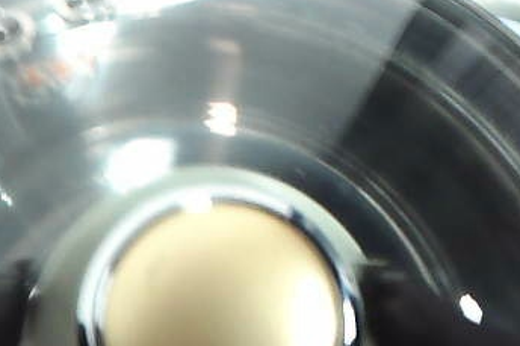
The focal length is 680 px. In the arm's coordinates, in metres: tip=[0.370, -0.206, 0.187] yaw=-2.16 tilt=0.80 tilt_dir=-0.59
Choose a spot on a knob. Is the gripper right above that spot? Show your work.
Knob: at (224, 327)
Going straight down, the gripper lands at: (197, 280)
Error right in the picture ≈ 0.005 m
Error up in the picture ≈ -0.012 m
Picture right, in the arm's axes = (cos(yaw), sin(yaw)) = (cos(-2.16), sin(-2.16)) = (-0.556, -0.831)
Picture up, in the arm's axes = (-sin(yaw), cos(yaw)) = (0.831, -0.556)
Move = error right × picture right + error up × picture up = 0.005 × (-0.556, -0.831) + (-0.012) × (0.831, -0.556) = (-0.013, 0.003) m
Target = tip + move = (0.370, -0.206) + (-0.013, 0.003) = (0.357, -0.203) m
Distance to move = √((-0.013)² + 0.003²) = 0.013 m
Lined up (within 0.02 m)? 0.013 < 0.02, so yes
